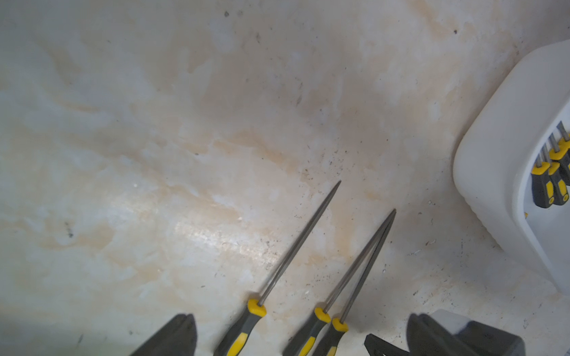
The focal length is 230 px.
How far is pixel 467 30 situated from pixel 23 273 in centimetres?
34.1

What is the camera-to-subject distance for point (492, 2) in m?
0.181

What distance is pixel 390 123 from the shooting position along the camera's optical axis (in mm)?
183

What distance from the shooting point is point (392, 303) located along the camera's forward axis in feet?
0.799

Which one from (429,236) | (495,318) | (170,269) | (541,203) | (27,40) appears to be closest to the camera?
(27,40)

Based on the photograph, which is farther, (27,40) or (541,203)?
(541,203)

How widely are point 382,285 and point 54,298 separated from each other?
263mm

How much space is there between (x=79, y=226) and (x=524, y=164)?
0.949 ft

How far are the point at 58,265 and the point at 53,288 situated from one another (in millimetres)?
16

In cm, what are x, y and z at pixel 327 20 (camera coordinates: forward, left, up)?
(14.9, -2.8, 9.4)

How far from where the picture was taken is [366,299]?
229mm

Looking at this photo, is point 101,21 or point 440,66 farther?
point 440,66

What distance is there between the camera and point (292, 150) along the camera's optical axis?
0.165 meters

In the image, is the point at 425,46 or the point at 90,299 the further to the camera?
the point at 425,46

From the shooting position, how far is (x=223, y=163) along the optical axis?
153mm

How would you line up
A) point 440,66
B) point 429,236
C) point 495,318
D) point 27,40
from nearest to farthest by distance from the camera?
point 27,40 → point 440,66 → point 429,236 → point 495,318

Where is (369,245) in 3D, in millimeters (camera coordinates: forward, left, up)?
(207, -79, -59)

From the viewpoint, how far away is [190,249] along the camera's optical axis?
0.161m

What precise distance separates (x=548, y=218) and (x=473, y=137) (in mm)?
214

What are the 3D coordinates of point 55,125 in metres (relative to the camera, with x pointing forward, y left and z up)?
(0.123, 0.118, 0.025)

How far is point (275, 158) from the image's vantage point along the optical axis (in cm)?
16.2

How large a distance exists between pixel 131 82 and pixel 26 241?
0.103m

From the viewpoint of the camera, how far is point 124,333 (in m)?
0.163
